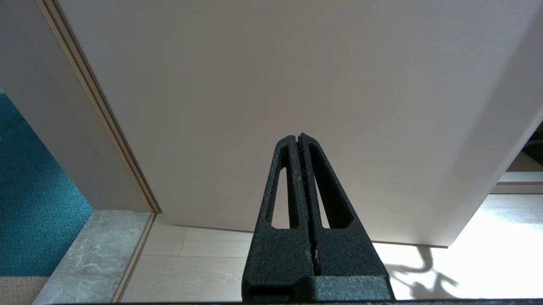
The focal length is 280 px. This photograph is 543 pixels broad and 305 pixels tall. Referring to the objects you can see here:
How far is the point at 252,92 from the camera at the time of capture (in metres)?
0.59

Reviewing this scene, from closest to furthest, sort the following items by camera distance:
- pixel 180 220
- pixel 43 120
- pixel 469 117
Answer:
pixel 469 117
pixel 43 120
pixel 180 220

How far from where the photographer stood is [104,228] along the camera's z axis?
0.95 meters

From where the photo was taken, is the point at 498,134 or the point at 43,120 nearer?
the point at 498,134

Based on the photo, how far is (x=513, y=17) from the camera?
0.44m

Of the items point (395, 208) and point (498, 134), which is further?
point (395, 208)

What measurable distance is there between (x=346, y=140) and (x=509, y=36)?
0.33 m

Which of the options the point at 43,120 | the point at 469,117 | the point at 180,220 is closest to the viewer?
the point at 469,117

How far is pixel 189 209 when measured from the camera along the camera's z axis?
35.29 inches

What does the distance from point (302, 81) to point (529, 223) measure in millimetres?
960

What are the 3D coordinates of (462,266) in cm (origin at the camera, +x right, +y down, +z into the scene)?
(57.5, 32.7, 82.3)

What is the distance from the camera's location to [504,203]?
98.2cm

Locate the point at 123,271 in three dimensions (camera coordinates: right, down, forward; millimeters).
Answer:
(-447, 347, 838)

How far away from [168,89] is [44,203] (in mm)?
868

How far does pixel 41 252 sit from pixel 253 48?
0.99 meters

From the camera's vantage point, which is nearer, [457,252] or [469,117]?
[469,117]

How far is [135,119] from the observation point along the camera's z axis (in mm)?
676

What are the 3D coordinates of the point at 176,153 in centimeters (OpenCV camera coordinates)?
(-25.1, -1.0, 73.6)

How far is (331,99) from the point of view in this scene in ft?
1.89

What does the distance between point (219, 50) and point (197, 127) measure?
206 mm

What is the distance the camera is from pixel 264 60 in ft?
1.77

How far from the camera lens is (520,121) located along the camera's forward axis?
56.3 cm

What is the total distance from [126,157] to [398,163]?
2.430 feet
